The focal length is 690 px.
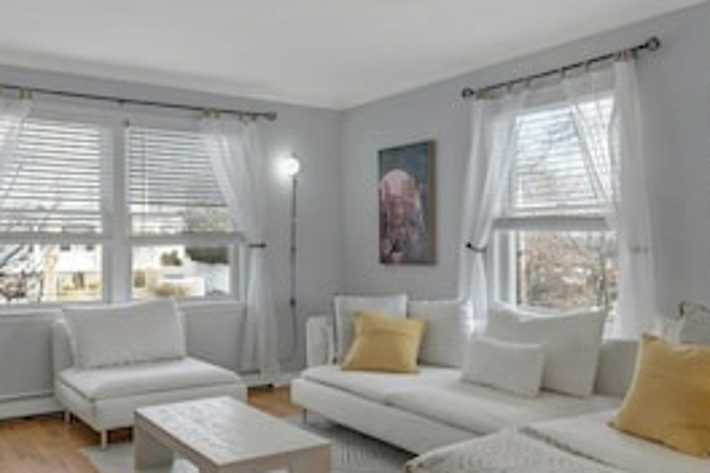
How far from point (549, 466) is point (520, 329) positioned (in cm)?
148

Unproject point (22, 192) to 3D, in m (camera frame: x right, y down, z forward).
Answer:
(-2.26, -0.30, 4.64)

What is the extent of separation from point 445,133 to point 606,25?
1419 millimetres

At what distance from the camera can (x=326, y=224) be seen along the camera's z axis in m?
6.00

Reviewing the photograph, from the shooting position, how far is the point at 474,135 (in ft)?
15.2

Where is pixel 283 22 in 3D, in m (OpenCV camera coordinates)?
(-0.41, -1.22, 3.95)

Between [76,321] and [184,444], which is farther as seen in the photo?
[76,321]

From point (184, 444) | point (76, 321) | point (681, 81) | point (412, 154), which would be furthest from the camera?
point (412, 154)

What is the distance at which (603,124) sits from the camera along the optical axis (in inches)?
153

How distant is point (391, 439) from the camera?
11.9ft

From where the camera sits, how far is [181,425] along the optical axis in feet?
9.96

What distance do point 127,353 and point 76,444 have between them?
669mm

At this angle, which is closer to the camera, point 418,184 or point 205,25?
point 205,25

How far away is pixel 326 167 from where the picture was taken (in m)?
5.98

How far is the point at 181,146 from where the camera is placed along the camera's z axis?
5297 millimetres

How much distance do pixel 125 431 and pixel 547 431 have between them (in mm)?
2762

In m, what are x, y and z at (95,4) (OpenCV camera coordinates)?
(-1.36, -1.22, 3.61)

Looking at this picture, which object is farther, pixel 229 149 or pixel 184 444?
pixel 229 149

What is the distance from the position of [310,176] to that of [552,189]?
2.27 metres

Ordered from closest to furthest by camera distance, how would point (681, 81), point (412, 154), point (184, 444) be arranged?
point (184, 444) < point (681, 81) < point (412, 154)

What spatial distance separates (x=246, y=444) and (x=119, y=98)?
3.10 m

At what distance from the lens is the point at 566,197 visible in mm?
4194

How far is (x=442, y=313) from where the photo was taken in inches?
175
